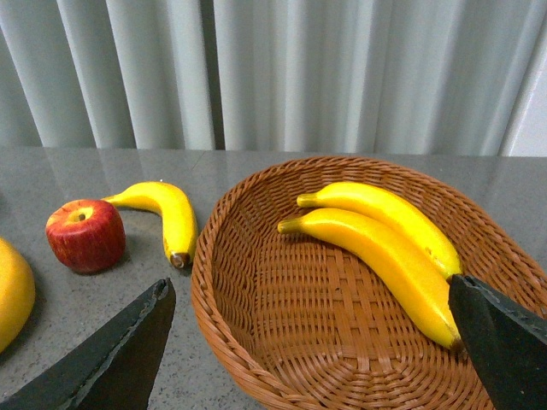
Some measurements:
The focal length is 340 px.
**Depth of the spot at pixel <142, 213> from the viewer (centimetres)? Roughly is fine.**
44 centimetres.

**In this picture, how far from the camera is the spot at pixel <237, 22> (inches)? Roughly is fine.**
The spot at pixel <237, 22> sits about 21 inches away.

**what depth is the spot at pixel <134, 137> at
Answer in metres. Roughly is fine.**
Roughly 0.65 metres from the viewpoint.

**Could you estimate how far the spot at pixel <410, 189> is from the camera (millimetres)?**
Maybe 389 millimetres.

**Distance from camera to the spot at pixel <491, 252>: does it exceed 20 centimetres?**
Yes.

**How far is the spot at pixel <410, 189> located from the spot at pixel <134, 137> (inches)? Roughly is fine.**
Close to 20 inches.

